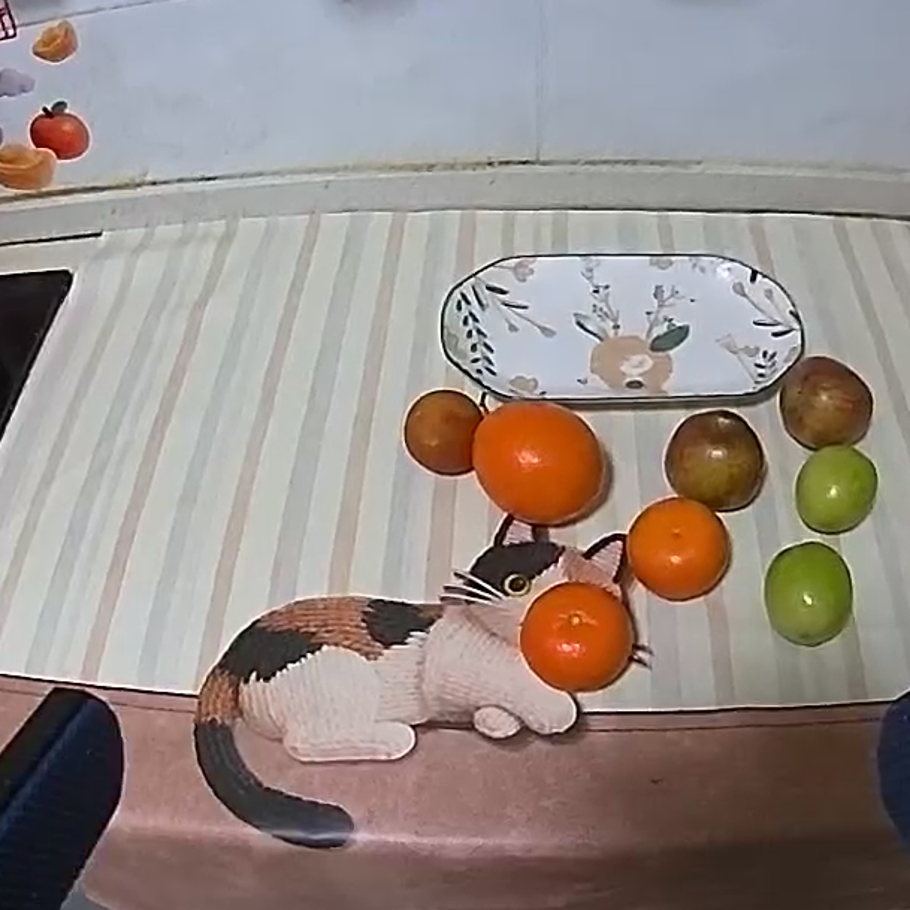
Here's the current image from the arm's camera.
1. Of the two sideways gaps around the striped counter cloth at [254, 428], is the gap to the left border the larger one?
no
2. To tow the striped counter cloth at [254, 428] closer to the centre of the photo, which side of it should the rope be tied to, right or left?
right
